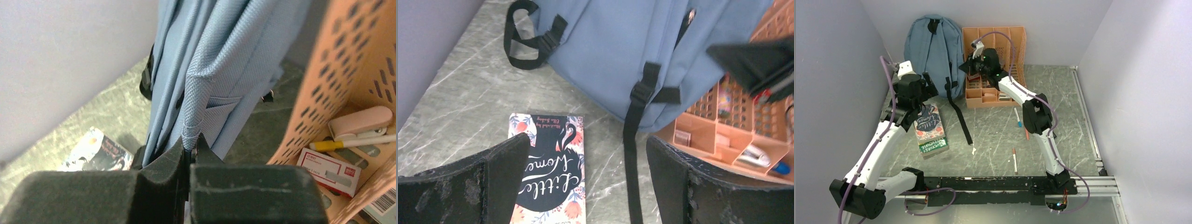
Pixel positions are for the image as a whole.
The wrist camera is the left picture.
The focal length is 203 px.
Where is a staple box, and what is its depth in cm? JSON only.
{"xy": [329, 170], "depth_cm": 25.8}
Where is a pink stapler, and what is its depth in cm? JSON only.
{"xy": [359, 122], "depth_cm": 25.5}
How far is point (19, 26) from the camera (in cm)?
40.3
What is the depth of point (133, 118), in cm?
45.8
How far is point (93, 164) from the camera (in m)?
0.365
